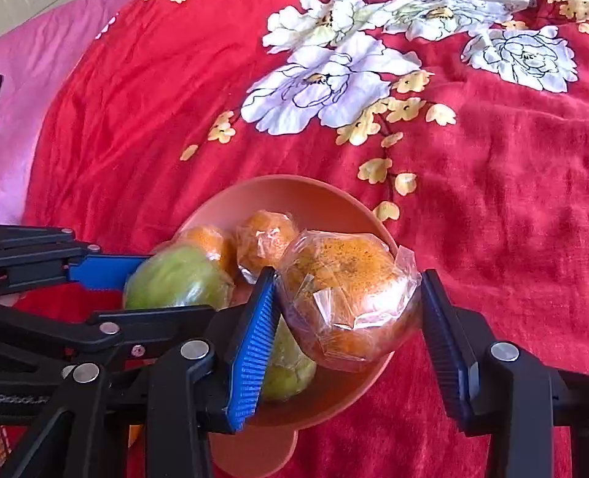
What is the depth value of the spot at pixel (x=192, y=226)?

9.3 inches or so.

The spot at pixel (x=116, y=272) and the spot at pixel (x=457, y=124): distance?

Somewhere around 8.8 inches.

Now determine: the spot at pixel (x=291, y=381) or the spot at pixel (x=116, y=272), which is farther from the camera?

It's the spot at pixel (x=116, y=272).

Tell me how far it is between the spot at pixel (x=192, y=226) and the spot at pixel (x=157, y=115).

Just about 8.1 inches.

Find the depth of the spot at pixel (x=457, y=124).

The spot at pixel (x=457, y=124) sits about 8.6 inches away.

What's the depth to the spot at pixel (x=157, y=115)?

14.8 inches from the camera.

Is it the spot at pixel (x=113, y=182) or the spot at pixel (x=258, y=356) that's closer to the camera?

It's the spot at pixel (x=258, y=356).

